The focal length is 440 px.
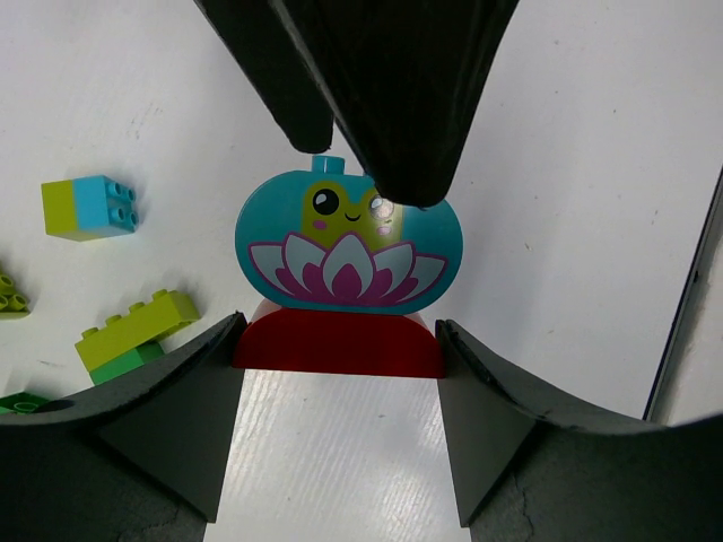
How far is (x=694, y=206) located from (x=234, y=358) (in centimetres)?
32.4

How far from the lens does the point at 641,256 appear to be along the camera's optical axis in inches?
11.68

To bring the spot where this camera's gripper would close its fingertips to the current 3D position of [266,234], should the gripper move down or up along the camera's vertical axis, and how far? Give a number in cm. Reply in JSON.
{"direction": "up", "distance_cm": 2.8}

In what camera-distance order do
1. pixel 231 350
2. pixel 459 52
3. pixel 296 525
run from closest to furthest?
1. pixel 459 52
2. pixel 231 350
3. pixel 296 525

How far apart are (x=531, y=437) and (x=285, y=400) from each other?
0.241 meters

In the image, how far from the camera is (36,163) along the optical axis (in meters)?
0.295

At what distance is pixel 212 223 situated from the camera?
0.294m

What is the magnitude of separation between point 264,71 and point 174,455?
115mm

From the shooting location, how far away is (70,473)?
5.8 cm

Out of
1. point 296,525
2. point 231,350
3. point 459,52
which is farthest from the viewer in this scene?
point 296,525

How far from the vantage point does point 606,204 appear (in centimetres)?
29.8

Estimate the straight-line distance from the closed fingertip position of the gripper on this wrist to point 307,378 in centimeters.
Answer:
15.1

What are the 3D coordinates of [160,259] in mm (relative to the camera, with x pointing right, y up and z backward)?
(-132, 10, -292)

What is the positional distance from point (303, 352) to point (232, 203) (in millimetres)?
196

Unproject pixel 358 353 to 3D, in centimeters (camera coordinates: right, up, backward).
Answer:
(0.0, -2.3, -12.6)

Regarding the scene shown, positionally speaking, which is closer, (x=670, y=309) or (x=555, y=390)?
(x=555, y=390)

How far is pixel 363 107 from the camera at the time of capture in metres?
0.070

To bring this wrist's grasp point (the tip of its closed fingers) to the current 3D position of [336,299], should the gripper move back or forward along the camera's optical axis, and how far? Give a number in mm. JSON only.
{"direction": "back", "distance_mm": 25}

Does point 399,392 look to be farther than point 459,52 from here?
Yes

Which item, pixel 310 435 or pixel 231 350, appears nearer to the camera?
pixel 231 350

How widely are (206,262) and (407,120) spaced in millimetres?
246

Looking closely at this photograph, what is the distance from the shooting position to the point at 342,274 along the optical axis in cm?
12.1

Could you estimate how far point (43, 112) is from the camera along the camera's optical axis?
0.297m

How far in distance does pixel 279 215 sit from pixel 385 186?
47mm

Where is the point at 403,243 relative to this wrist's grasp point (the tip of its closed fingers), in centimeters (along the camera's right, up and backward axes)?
(1.8, 2.6, 2.9)

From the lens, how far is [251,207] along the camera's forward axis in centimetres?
11.7

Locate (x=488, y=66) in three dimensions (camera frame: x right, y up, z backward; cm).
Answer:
(2.2, 3.5, -7.4)
